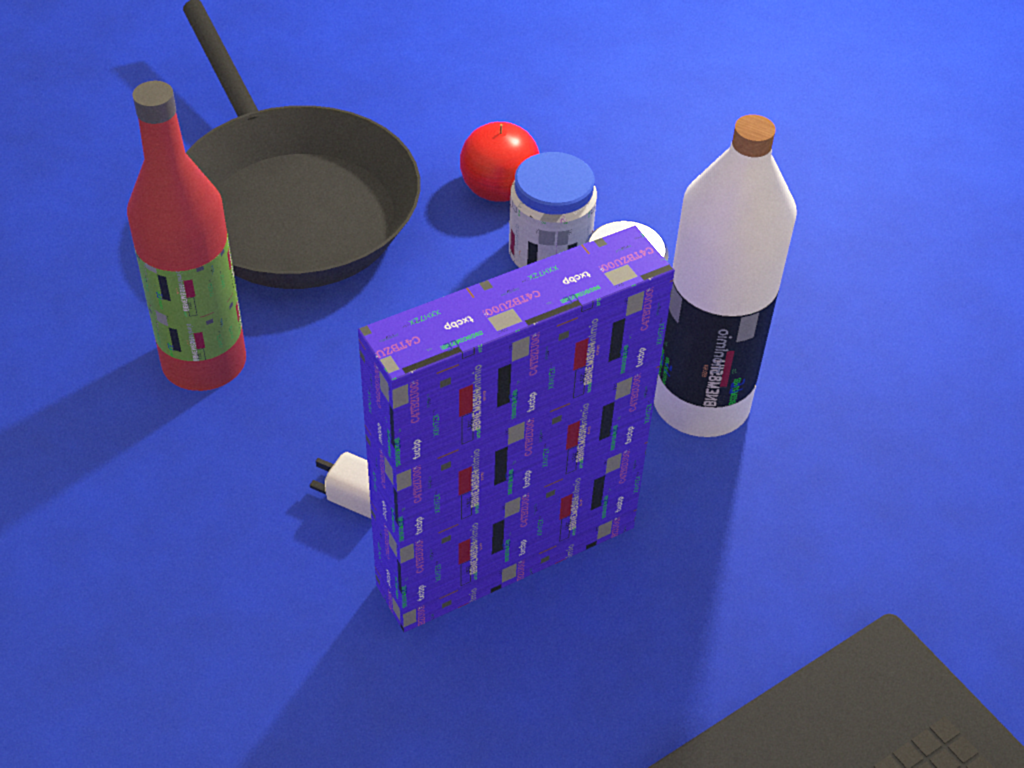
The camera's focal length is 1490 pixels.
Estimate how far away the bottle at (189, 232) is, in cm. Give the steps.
Real size ≈ 7.4 cm
Opposite edges: (134, 245), (225, 225)
Apparent size = √((225 - 134)² + (245 - 225)²) = 93 px
Depth = focal length × real size / apparent size = 1490 × 7.4 / 93 = 118.6 cm
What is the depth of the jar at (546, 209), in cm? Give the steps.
Real size ≈ 7.8 cm
Opposite edges: (510, 208), (594, 212)
Apparent size = √((594 - 510)² + (212 - 208)²) = 84 px
Depth = focal length × real size / apparent size = 1490 × 7.8 / 84 = 138.4 cm
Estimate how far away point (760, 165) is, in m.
1.108
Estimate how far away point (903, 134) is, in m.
1.582
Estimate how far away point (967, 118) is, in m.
1.603
